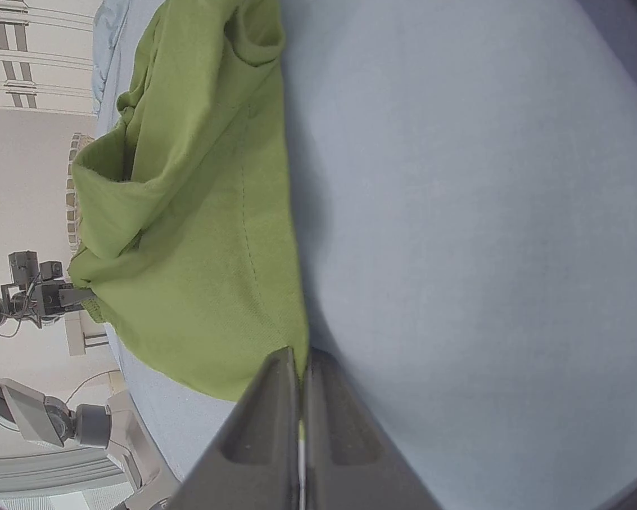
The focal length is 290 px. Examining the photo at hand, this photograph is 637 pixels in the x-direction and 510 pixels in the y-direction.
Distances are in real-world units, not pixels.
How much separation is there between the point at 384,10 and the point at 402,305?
0.238ft

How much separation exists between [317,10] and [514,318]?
0.098 m

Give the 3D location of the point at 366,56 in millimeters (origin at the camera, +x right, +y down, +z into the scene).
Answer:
(13, -50, 63)

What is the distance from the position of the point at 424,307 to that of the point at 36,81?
244.5cm

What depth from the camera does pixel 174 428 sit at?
0.815 ft

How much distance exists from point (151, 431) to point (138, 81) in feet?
1.514

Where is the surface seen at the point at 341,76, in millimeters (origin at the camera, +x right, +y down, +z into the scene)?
(7, -48, 70)

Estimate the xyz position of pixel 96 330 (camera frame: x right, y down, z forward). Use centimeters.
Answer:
(-240.4, 93.1, 269.0)

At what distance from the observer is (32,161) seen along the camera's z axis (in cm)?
170.6

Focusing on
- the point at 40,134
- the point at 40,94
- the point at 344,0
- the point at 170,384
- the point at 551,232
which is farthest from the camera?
the point at 40,134

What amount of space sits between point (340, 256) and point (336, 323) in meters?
0.019

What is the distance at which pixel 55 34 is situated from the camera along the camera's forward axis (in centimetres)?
87.3

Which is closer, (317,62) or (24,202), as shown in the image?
(317,62)

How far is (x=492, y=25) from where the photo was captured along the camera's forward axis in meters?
0.041

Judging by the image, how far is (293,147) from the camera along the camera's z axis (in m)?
0.086

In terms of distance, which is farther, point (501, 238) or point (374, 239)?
point (374, 239)

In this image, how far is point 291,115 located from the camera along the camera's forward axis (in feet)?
0.280

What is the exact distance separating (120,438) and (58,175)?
8.804ft

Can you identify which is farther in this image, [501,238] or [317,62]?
[317,62]

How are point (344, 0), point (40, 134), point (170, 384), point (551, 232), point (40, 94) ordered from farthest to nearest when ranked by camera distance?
point (40, 134) → point (40, 94) → point (170, 384) → point (344, 0) → point (551, 232)

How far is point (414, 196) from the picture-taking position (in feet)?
0.201

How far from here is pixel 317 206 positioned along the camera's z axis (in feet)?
0.274

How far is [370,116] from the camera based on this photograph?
66 mm
